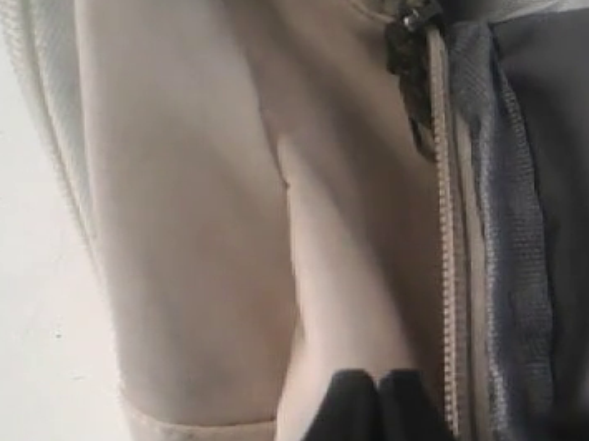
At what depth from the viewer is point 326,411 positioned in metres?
0.101

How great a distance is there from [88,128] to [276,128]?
0.100 ft

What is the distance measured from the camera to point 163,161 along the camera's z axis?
13.4 centimetres

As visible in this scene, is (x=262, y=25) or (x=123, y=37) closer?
(x=123, y=37)

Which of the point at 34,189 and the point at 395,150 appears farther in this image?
the point at 34,189

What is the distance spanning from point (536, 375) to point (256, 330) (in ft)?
0.163

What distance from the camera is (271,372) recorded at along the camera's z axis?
0.152m

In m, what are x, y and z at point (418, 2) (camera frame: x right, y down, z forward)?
(0.023, -0.041, 0.152)

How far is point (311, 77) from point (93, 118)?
0.165 feet

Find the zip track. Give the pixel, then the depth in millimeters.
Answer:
(448, 282), 136 millimeters

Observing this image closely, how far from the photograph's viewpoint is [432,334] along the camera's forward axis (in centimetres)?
14.4

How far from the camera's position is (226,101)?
13.6cm

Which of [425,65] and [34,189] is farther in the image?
[34,189]

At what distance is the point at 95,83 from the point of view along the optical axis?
131 mm

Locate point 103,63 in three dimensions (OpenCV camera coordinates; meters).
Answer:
(-0.029, -0.024, 0.130)

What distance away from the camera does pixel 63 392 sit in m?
0.292

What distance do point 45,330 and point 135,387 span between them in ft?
0.569

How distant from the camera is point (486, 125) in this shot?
0.454 feet
